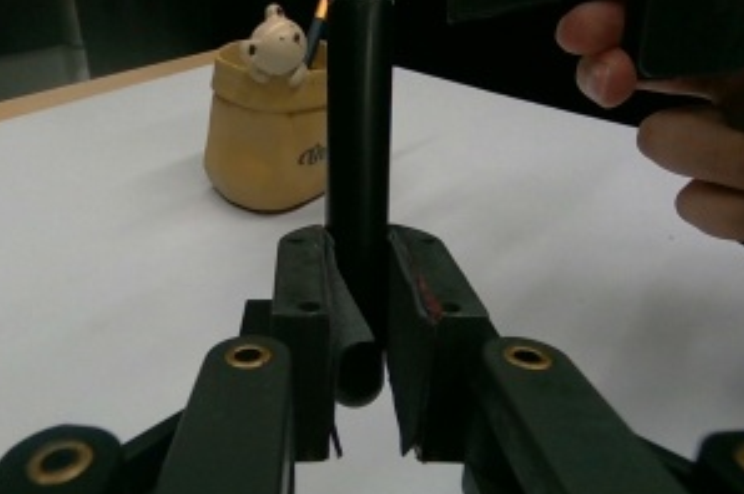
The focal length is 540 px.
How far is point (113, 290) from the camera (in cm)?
24.8
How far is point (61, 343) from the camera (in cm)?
21.9
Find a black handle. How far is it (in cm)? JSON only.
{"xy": [355, 198], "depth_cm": 8.8}
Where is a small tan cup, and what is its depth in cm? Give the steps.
Pixel: (265, 135)
Edge pixels: (265, 11), (265, 213)
Apparent size = 213 - 11 = 202 px
Physical size: about 10.3 cm
Distance from the camera = focal length * physical size / apparent size = 540 * 10.3 / 202 = 27.5 cm
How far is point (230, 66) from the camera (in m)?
0.271
